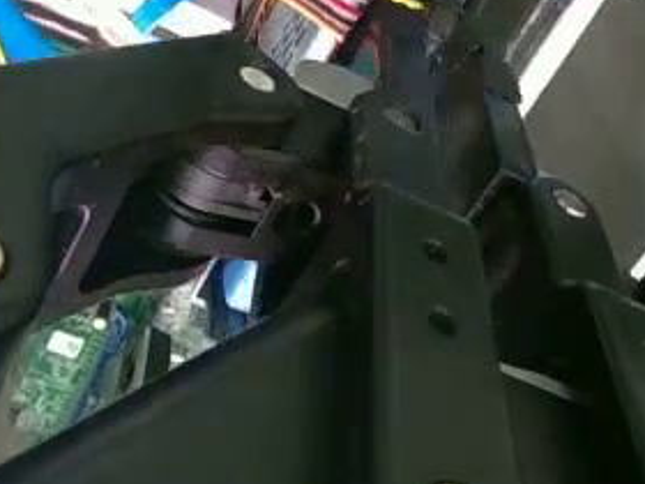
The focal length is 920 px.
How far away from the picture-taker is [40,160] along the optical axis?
0.082 meters

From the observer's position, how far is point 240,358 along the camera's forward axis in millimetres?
79

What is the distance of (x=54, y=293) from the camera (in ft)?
0.306

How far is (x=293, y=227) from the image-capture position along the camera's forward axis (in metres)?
0.113

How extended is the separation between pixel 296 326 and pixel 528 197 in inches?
2.05

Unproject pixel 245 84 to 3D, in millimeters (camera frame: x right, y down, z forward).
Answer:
(-9, -19, 110)

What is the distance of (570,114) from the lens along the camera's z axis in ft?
0.903

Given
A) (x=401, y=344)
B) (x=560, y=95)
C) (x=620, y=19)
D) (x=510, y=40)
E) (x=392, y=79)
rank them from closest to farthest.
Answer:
(x=401, y=344) → (x=392, y=79) → (x=510, y=40) → (x=620, y=19) → (x=560, y=95)

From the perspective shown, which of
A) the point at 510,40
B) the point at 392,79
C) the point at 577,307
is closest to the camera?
the point at 577,307

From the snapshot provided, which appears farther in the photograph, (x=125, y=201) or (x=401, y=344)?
(x=125, y=201)

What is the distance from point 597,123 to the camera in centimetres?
25.7

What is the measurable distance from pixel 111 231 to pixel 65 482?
0.043 m

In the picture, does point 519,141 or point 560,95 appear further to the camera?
point 560,95

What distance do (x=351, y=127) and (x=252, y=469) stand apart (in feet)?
0.187

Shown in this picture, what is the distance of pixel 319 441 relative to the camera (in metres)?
0.076

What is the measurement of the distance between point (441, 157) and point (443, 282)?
3.3cm

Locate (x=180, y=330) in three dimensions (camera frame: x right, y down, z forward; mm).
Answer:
(-57, 35, 384)

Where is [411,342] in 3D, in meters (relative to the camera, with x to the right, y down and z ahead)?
(0.008, 0.008, 0.078)

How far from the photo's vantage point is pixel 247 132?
0.107 meters

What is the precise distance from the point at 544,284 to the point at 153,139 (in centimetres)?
4.9

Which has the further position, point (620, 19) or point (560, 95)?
point (560, 95)

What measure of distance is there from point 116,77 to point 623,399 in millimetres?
60

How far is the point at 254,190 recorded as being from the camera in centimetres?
10.9
